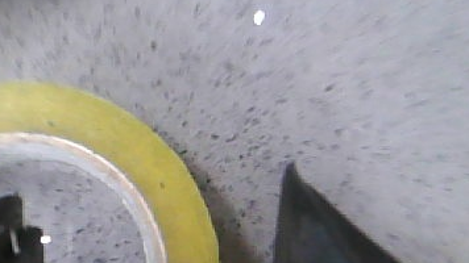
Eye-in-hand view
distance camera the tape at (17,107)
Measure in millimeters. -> approx. 184 mm
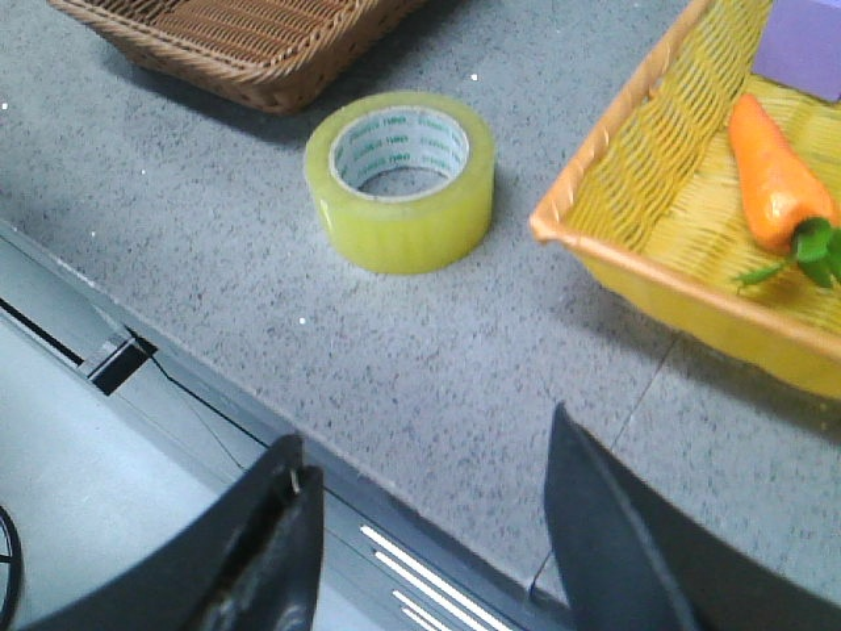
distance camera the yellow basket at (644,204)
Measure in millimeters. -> approx. 361 mm
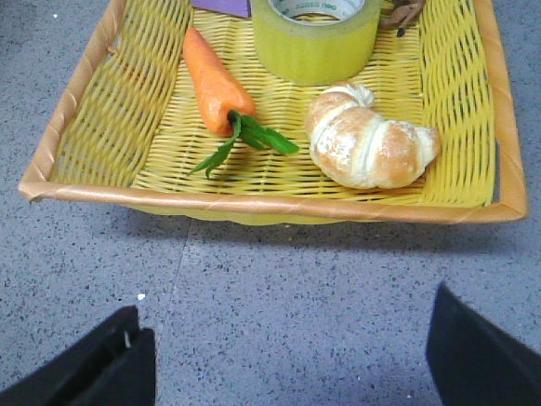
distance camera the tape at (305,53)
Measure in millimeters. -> approx. 369 mm
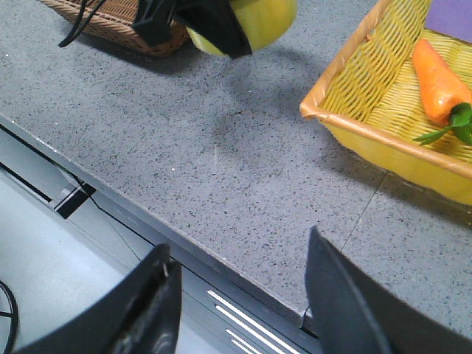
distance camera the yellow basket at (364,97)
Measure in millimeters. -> approx. 358 mm
